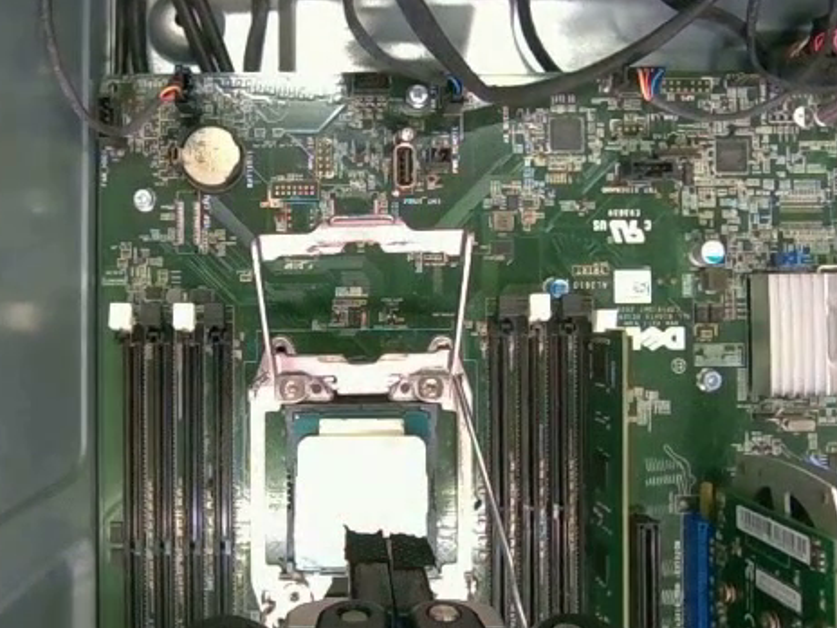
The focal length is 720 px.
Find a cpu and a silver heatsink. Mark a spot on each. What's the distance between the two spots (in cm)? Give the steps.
Cpu: pixel (359, 495), depth ≈ 23.8 cm
Silver heatsink: pixel (827, 332), depth ≈ 24.1 cm
Offset across the image ≈ 16.8 cm
Depth offset = 24.1 - 23.8 = 0.3 cm
Total distance = √(offset across the image² + depth offset²) = √(16.8² + 0.3²) = 16.8 cm
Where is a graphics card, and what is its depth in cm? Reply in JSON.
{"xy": [807, 572], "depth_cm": 18.6}
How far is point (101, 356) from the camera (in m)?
0.247
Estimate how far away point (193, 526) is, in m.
0.245
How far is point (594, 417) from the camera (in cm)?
23.5
